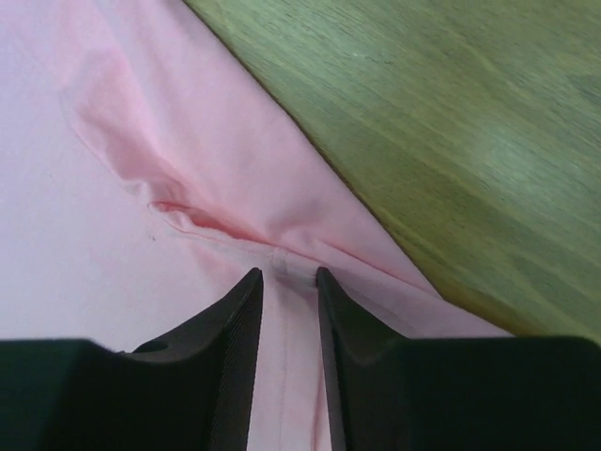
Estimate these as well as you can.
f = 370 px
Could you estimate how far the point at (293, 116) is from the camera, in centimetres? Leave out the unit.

15.1

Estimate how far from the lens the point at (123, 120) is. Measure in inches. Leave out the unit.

6.8

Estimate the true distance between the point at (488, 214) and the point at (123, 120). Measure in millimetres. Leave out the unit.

164

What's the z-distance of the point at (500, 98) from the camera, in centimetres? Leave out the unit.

12.7

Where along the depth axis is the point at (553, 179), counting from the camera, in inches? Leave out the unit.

5.0

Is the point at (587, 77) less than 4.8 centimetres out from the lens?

no

